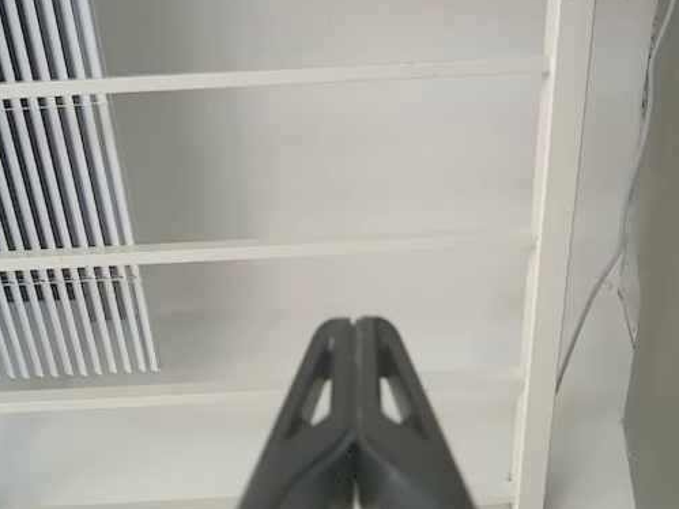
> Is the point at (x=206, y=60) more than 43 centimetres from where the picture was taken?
yes
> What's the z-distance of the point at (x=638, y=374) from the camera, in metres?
about 0.948 metres
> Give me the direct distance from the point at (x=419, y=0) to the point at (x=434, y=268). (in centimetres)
about 39.1 centimetres
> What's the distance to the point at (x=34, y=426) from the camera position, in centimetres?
about 100.8 centimetres
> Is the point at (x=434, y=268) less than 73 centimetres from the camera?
no
